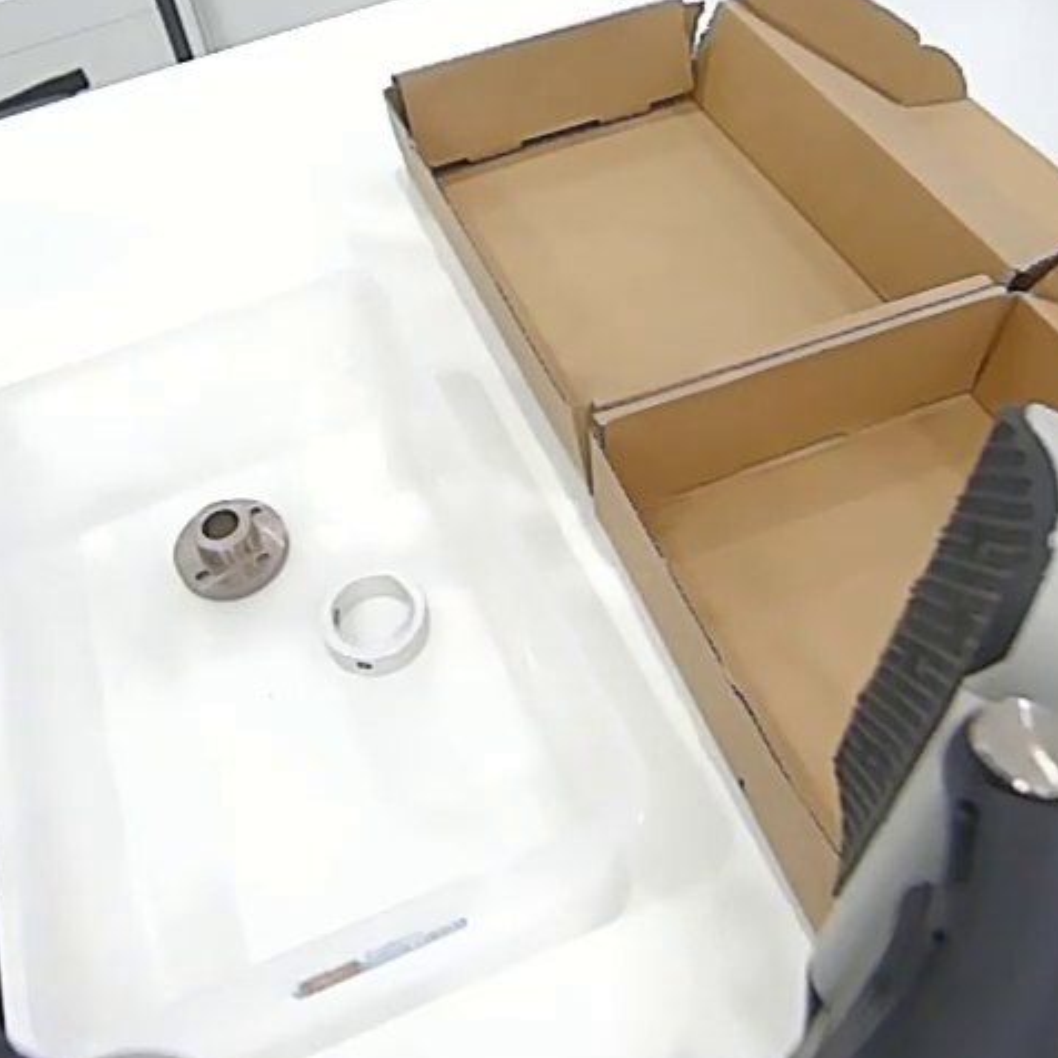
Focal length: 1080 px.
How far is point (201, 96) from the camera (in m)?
0.810
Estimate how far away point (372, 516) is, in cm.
53.5
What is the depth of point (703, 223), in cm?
65.1
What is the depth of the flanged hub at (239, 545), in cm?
50.7
